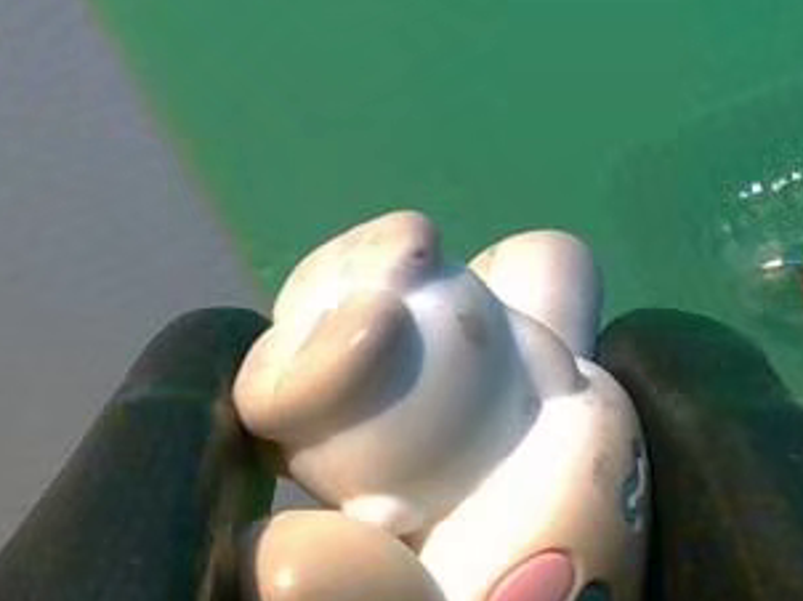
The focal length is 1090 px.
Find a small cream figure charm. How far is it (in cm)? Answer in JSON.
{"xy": [429, 392], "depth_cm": 7.5}
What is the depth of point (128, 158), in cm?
20.5
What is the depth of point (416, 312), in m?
0.076
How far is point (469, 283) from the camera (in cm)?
8.0
